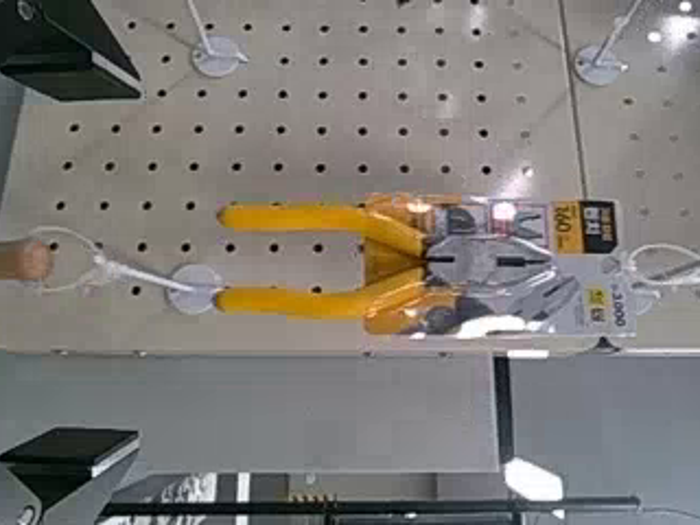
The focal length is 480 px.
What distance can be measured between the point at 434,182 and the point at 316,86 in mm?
112

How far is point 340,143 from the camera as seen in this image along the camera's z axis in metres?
0.334

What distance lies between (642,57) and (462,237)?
0.257m

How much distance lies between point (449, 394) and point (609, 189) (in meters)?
0.182

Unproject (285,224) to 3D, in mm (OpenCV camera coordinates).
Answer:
(-30, -18, 226)

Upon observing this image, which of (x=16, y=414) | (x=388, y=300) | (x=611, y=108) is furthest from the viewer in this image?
(x=611, y=108)

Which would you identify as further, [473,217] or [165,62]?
[165,62]

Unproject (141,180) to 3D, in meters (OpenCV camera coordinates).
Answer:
(-0.142, -0.056, 0.328)

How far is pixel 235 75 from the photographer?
1.144 feet

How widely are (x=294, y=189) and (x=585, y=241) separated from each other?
7.30 inches

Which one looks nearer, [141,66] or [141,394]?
[141,394]

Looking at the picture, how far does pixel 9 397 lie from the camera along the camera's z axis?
0.313m

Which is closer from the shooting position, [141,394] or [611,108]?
[141,394]

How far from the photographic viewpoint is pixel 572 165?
33.0 cm

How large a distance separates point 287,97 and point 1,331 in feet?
0.793

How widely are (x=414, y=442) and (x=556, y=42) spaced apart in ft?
1.030

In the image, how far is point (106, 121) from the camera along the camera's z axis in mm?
340

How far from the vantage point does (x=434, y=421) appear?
0.312 metres

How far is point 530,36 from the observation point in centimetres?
35.7

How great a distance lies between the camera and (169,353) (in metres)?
0.304

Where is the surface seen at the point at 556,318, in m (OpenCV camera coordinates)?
(0.101, 0.027, 0.227)

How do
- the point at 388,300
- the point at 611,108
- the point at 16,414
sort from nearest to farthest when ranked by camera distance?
the point at 388,300 < the point at 16,414 < the point at 611,108

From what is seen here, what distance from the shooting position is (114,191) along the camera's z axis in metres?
0.325
